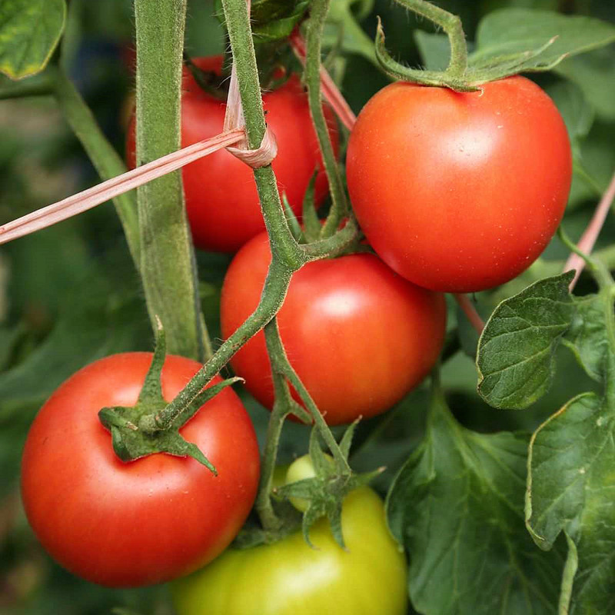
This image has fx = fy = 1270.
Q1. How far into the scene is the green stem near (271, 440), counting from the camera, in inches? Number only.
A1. 15.5

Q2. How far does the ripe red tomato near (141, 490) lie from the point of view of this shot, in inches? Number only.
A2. 14.4

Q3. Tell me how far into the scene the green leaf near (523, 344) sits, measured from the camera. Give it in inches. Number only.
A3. 15.0

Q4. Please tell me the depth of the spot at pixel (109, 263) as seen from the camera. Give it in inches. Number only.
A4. 20.7

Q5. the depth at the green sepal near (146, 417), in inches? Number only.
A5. 14.5

